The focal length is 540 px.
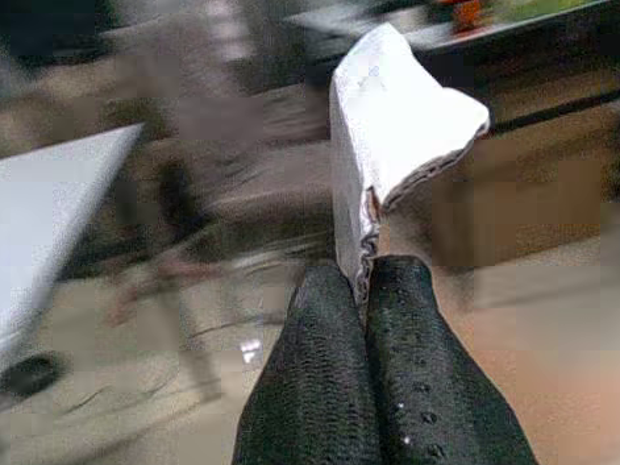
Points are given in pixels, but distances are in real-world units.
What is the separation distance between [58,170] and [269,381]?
913mm

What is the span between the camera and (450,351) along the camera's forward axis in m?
0.07

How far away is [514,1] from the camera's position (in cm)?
108.2

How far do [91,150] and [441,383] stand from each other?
3.120ft

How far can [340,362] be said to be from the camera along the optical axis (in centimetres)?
6.5

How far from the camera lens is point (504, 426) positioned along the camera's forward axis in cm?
6.1

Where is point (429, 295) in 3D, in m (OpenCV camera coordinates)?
(0.018, 0.010, 0.082)

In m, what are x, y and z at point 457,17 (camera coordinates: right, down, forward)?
(0.291, -0.422, 1.064)

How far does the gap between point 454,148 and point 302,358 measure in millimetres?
40

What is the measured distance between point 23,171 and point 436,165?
97.0cm

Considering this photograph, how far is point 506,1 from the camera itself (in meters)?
1.11

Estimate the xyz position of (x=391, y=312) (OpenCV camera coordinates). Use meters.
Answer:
(0.012, 0.011, 0.076)

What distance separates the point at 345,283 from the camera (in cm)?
8.4

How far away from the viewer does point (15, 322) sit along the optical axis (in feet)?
1.53

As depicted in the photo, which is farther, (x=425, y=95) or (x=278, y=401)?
(x=425, y=95)

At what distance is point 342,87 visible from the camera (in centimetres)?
11.4

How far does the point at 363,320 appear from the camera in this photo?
0.08 m
